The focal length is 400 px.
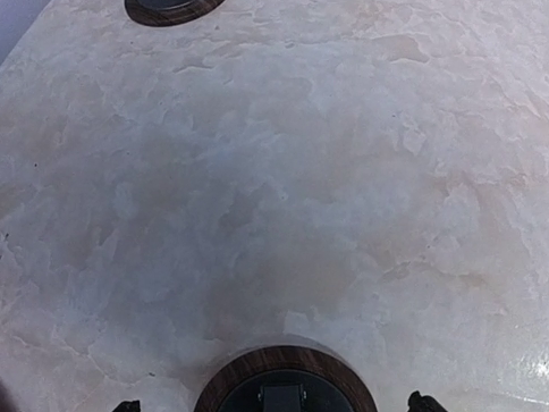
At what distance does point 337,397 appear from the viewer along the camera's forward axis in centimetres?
17.1

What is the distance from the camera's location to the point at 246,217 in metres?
0.223

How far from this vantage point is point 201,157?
0.785ft

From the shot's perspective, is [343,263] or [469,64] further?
[469,64]

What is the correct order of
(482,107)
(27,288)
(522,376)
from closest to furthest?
(522,376) < (27,288) < (482,107)

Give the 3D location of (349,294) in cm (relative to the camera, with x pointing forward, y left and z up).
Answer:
(20.3, -3.9, -4.6)

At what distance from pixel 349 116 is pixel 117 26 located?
0.674 feet

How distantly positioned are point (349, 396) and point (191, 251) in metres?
0.114

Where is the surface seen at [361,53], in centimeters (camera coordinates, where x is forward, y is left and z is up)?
(26.3, -6.0, 10.6)

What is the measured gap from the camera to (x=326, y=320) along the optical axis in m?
0.199

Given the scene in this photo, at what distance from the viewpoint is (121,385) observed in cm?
19.1

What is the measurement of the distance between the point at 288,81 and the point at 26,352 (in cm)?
24.0

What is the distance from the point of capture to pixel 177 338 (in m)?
0.200

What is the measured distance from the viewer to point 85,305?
0.685ft

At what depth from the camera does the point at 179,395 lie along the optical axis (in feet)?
0.618

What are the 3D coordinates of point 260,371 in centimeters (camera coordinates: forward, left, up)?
(17.9, 0.7, -7.9)

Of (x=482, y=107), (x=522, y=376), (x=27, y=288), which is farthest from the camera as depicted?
(x=482, y=107)

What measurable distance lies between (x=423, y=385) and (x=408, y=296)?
4.8 cm

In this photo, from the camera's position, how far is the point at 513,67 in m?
0.255

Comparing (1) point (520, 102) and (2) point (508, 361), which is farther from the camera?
(1) point (520, 102)

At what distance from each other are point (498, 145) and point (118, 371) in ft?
0.874

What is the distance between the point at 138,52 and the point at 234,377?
0.777ft

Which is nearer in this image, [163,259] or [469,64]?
[163,259]
